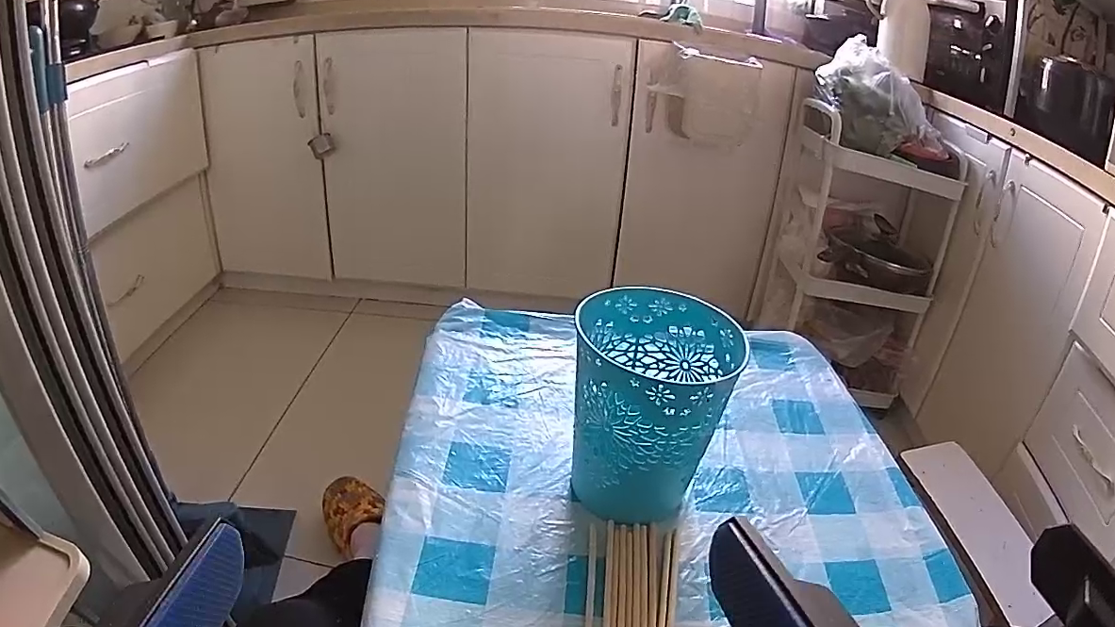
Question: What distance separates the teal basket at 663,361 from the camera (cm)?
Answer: 46.1

